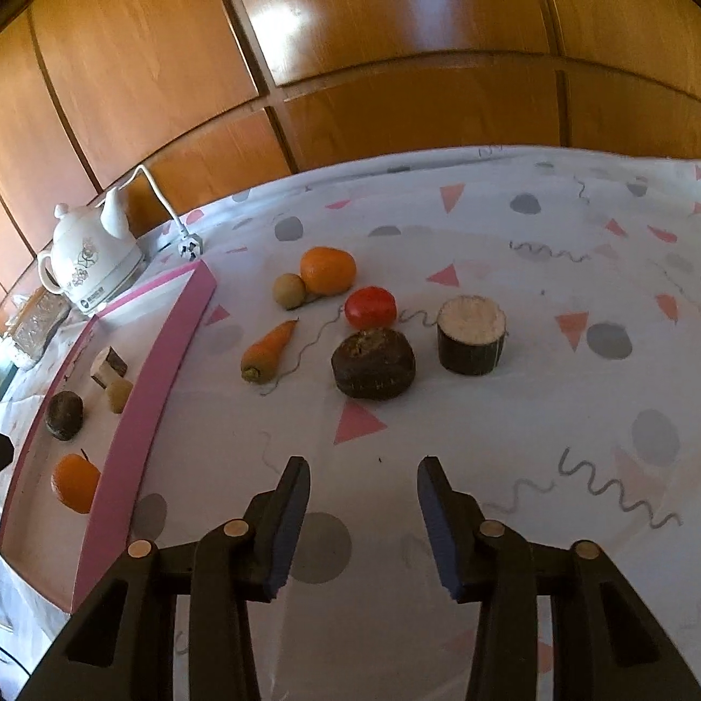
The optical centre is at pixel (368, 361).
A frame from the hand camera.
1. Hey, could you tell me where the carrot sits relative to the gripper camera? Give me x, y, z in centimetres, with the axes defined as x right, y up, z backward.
(-5.8, 0.8, -18.3)
